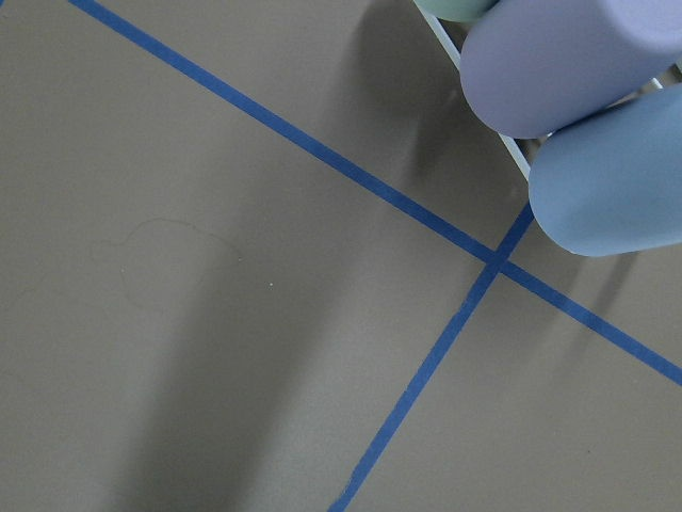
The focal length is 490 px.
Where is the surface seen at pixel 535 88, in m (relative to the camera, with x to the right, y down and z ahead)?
(0.090, -0.077, 0.229)

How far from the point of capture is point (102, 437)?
352 millimetres

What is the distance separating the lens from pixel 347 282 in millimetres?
345

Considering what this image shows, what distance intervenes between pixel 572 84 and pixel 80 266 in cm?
32.8

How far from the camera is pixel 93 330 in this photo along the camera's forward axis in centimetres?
35.1

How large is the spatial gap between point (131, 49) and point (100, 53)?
0.073 ft

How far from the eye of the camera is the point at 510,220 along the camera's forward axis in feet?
1.118

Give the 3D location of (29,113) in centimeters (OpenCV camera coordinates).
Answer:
(-22.2, -10.0, 34.8)

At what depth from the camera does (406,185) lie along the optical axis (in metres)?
0.342

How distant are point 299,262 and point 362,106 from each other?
118 millimetres

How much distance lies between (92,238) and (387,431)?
0.250 meters

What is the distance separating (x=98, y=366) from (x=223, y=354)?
90 millimetres

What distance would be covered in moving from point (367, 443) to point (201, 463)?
0.390 ft

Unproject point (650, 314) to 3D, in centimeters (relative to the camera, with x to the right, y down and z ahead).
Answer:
(21.4, 4.1, 33.9)

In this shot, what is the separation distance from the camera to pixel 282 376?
34.8cm

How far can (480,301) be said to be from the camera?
13.49 inches

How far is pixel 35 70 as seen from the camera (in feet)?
1.141

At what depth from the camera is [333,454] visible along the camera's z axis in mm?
348
